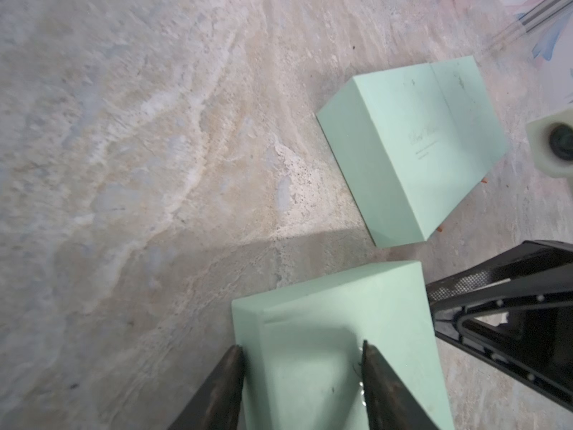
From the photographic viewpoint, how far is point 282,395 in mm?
75

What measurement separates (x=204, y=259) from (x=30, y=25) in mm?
105

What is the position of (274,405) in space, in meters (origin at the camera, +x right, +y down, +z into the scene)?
(-0.003, 0.055, 0.074)

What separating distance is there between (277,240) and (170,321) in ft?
0.18

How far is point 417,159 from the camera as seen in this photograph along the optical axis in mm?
135

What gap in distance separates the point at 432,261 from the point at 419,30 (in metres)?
0.23

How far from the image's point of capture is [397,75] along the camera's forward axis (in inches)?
5.65

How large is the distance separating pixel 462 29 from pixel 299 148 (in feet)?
1.15

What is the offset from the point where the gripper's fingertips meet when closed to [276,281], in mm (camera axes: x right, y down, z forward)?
(-12, -21, 24)

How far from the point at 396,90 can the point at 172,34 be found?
0.402ft

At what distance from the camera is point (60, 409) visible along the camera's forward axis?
8.0 cm

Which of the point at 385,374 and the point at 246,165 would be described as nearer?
the point at 385,374

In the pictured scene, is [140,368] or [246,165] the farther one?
[246,165]

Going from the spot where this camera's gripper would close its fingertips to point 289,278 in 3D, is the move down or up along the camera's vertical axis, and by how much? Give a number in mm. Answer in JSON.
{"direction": "up", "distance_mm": 21}

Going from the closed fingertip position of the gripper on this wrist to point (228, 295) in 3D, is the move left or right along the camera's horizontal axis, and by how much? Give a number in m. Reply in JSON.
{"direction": "left", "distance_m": 0.033}

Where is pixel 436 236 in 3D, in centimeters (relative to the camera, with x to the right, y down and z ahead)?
(12.5, 1.7, 19.0)

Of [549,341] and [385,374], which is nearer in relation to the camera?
[385,374]

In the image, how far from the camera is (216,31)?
133 mm

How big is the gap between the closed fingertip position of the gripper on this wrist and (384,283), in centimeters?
4.3

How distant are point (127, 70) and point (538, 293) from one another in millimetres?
203

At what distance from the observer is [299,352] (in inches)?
3.15

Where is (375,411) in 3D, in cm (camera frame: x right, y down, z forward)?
(2.9, 6.0, 7.6)

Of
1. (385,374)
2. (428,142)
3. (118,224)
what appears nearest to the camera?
(385,374)

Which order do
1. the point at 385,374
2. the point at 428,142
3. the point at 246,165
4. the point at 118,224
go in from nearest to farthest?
the point at 385,374
the point at 118,224
the point at 246,165
the point at 428,142

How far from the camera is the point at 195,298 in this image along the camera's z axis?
102 mm

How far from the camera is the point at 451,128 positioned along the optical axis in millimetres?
164

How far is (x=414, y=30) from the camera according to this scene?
242 mm
